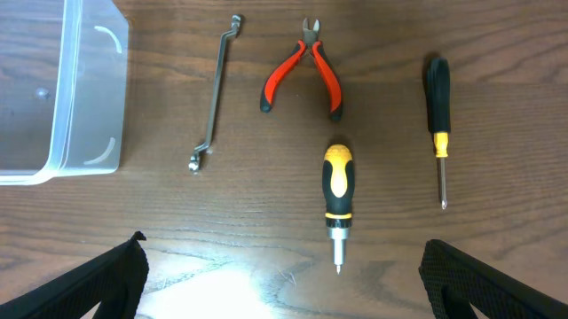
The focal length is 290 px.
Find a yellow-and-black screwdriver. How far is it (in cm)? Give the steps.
Pixel: (338, 178)
Opposite edges: (338, 144), (338, 274)
Size in pixels = 274 − 144 = 130 px
True size ≈ 12.4 cm
Distance from the camera = focal length × true size ÷ size in pixels = 290 × 12.4 ÷ 130 = 27.7 cm
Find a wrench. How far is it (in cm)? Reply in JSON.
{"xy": [229, 35], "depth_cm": 29.7}
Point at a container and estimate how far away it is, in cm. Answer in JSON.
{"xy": [64, 35], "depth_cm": 19.5}
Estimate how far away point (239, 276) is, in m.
0.276
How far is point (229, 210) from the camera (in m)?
0.282
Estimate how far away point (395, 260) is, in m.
0.277
